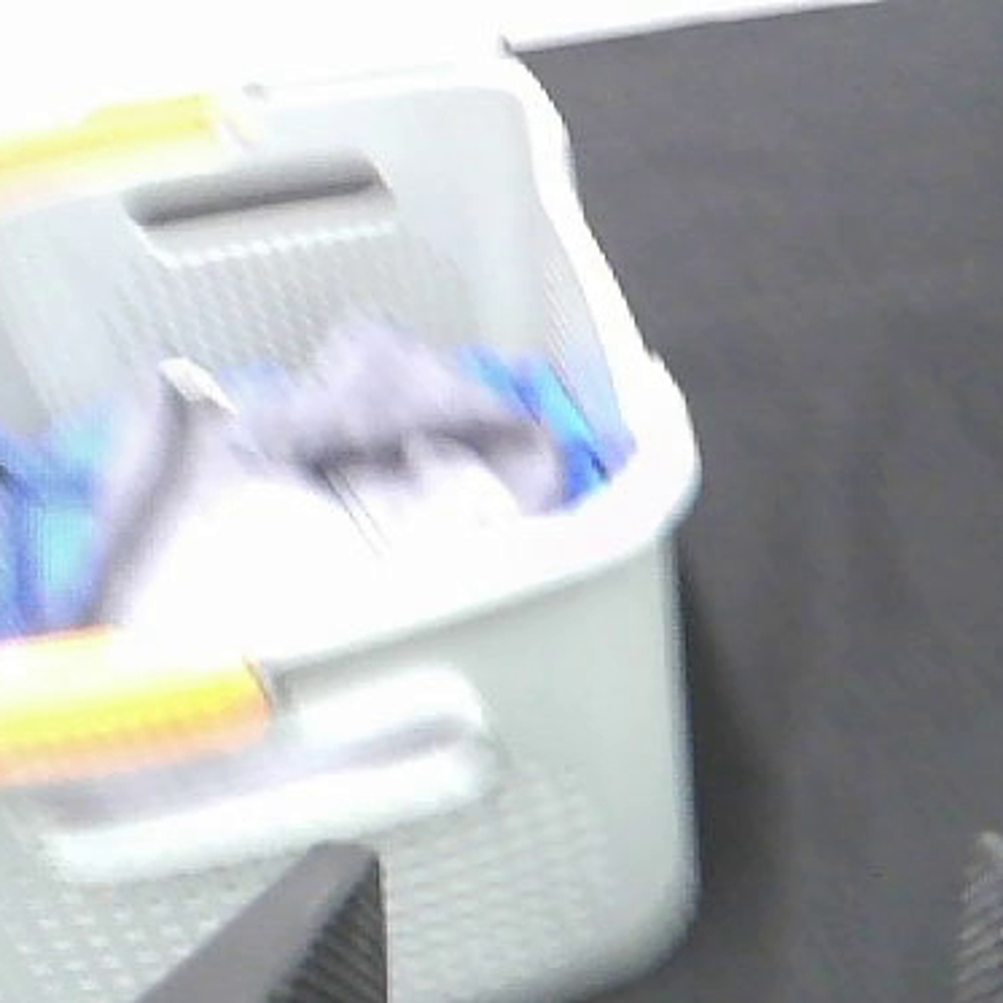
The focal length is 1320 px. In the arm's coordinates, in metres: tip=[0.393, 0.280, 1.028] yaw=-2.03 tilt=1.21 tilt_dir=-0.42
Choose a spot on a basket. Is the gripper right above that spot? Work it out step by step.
Basket: pixel (536, 781)
Spot straight below the gripper: below the picture
Gap right in the picture ≈ -0.050 m
Gap up in the picture ≈ 0.173 m
Picture right, in the arm's axes = (cos(yaw), sin(yaw)) = (cos(-2.03), sin(-2.03)) = (-0.443, -0.896)
Picture up, in the arm's axes = (-sin(yaw), cos(yaw)) = (0.896, -0.443)
Move = gap right · picture right + gap up · picture up = -0.050 · (-0.443, -0.896) + 0.173 · (0.896, -0.443) = (0.177, -0.032) m
New position = tip + move = (0.393, 0.280) + (0.177, -0.032) = (0.570, 0.248) m
Distance to move = √(0.177² + (-0.032)²) = 0.180 m
Lined up (within 0.02 m)? 0.180 ≥ 0.02, so no
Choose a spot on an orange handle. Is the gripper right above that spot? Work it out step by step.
Orange handle: pixel (41, 703)
Spot straight below the gripper: below the picture
Gap right in the picture ≈ -0.149 m
Gap up in the picture ≈ 0.139 m
Picture right, in the arm's axes = (cos(yaw), sin(yaw)) = (cos(-2.03), sin(-2.03)) = (-0.443, -0.896)
Picture up, in the arm's axes = (-sin(yaw), cos(yaw)) = (0.896, -0.443)
Move = gap right · picture right + gap up · picture up = -0.149 · (-0.443, -0.896) + 0.139 · (0.896, -0.443) = (0.191, 0.072) m
New position = tip + move = (0.393, 0.280) + (0.191, 0.072) = (0.584, 0.352) m
Distance to move = √(0.191² + 0.072²) = 0.204 m
Lined up (within 0.02 m)? 0.204 ≥ 0.02, so no
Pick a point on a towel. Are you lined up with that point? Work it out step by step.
Towel: pixel (367, 404)
Spot straight below the gripper: below the picture
Gap right in the picture ≈ -0.133 m
Gap up in the picture ≈ 0.373 m
Picture right, in the arm's axes = (cos(yaw), sin(yaw)) = (cos(-2.03), sin(-2.03)) = (-0.443, -0.896)
Picture up, in the arm's axes = (-sin(yaw), cos(yaw)) = (0.896, -0.443)
Move = gap right · picture right + gap up · picture up = -0.133 · (-0.443, -0.896) + 0.373 · (0.896, -0.443) = (0.393, -0.046) m
New position = tip + move = (0.393, 0.280) + (0.393, -0.046) = (0.786, 0.234) m
Distance to move = √(0.393² + (-0.046)²) = 0.396 m
Lined up (within 0.02 m)? 0.396 ≥ 0.02, so no
